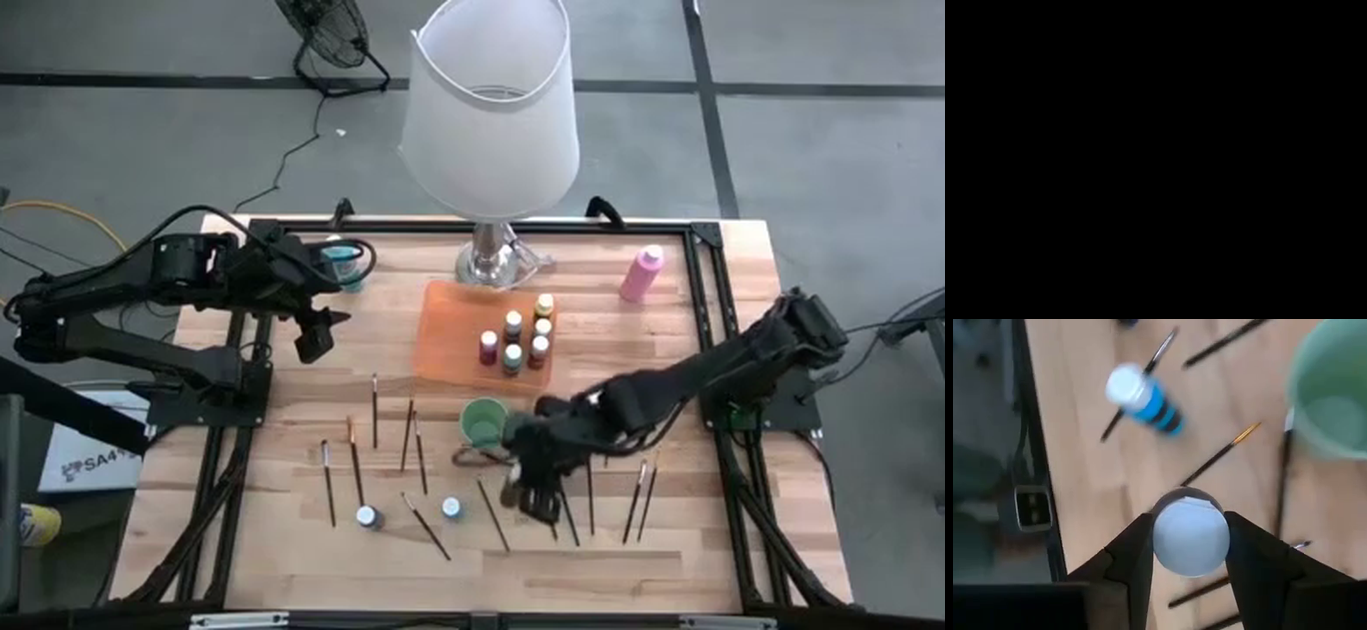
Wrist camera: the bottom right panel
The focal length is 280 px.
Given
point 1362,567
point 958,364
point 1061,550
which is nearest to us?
point 1362,567

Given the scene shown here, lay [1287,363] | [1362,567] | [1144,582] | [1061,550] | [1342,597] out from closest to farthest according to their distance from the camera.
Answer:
[1342,597], [1144,582], [1362,567], [1287,363], [1061,550]

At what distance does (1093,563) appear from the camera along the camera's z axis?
0.221 feet

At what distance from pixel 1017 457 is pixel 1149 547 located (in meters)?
0.288

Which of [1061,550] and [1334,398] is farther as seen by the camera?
[1061,550]

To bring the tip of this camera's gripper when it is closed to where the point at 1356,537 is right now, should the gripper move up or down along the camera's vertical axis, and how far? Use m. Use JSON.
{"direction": "down", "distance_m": 0.032}

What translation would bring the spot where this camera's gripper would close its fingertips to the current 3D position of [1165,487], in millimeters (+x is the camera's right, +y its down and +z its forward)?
(-7, -6, 174)

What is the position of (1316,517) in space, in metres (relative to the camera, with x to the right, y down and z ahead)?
(0.132, 0.036, 0.234)

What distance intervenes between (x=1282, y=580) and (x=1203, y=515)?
3.8 cm

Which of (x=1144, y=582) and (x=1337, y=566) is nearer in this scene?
(x=1144, y=582)

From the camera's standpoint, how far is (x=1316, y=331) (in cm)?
14.8

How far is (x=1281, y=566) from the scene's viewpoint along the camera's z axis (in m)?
0.064

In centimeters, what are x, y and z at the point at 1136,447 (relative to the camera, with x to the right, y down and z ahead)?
(-2.4, -2.9, 29.7)

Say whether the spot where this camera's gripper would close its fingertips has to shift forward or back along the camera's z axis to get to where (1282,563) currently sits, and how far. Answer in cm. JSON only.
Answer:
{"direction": "back", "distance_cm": 4.4}

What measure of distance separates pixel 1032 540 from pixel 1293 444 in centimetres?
30.0

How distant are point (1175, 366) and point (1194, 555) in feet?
0.783

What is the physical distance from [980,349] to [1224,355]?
5.912ft

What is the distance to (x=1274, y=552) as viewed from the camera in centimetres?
7.1

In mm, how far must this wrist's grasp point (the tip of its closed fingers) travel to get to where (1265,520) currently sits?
163

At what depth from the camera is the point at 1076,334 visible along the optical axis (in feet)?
1.110

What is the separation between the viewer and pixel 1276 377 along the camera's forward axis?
25.5 centimetres

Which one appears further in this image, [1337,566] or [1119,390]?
[1337,566]

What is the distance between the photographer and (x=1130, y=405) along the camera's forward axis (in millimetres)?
204

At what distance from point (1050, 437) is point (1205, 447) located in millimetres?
188

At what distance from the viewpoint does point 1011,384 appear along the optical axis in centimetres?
148.5

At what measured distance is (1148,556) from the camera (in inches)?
3.39

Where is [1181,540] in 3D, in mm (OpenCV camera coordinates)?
(7, 23, 96)
